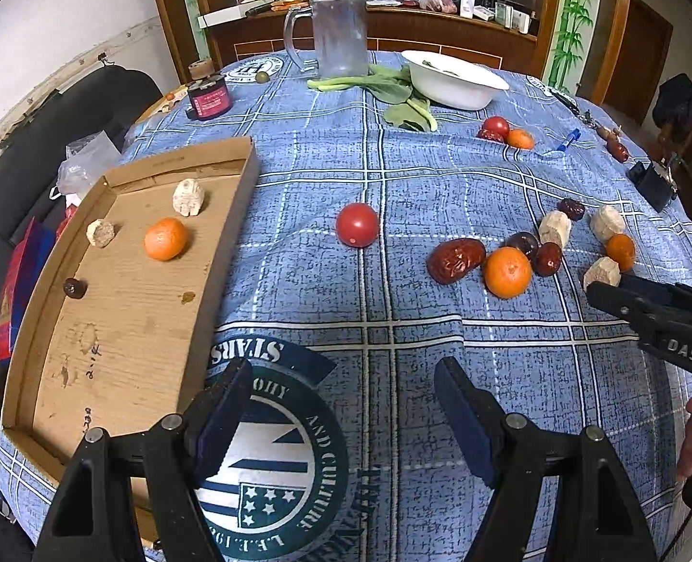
- farther from viewpoint the cardboard tray near 231,227 vs the dark red jar near 208,97: dark red jar
- the mandarin near 166,239 z distance from camera (cm): 18.7
- camera-nearest of the red tomato near 357,225 and the spot at pixel 413,403: spot at pixel 413,403
- farther one between the spot at pixel 570,198 and the spot at pixel 530,388: spot at pixel 570,198
- the spot at pixel 295,199 or the spot at pixel 201,109 farther away: spot at pixel 201,109
- line length the mandarin near 166,239 to the red tomato near 357,225 (cm): 14.0
- est. distance the cardboard tray near 231,227 to the dark red jar near 208,97 (cm): 27.4
